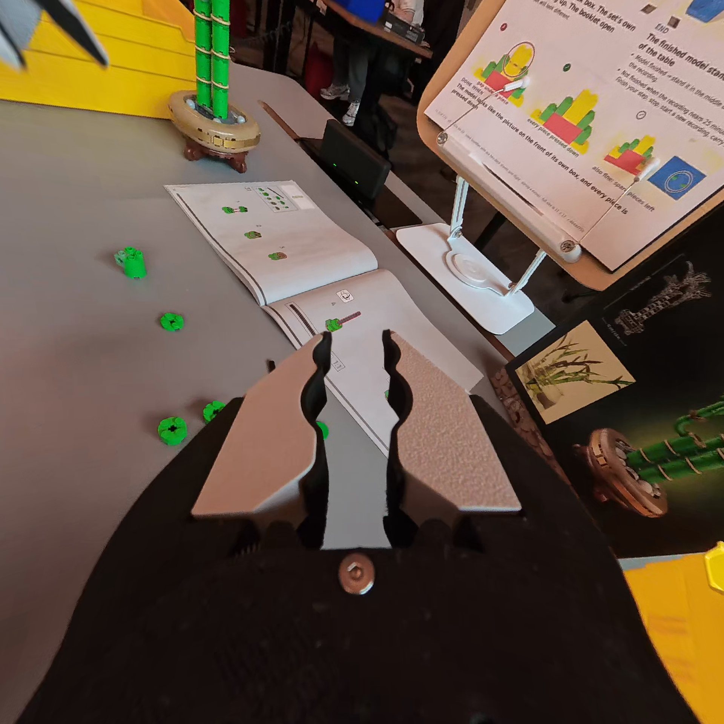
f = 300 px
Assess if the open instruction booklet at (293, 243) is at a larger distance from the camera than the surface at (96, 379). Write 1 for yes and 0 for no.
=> 1
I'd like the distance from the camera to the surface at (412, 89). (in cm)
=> From the viewpoint of this photo, the surface at (412, 89) is 243.8 cm away.
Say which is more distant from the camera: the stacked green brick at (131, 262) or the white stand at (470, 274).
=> Between the stacked green brick at (131, 262) and the white stand at (470, 274), the more distant from the lens is the white stand.
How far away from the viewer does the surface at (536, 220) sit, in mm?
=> The distance from the camera to the surface at (536, 220) is 311 mm.
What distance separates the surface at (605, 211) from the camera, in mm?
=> In this image, the depth of the surface at (605, 211) is roughly 294 mm.
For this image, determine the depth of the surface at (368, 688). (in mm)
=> Along the camera's viewing axis, the surface at (368, 688) is 39 mm out.
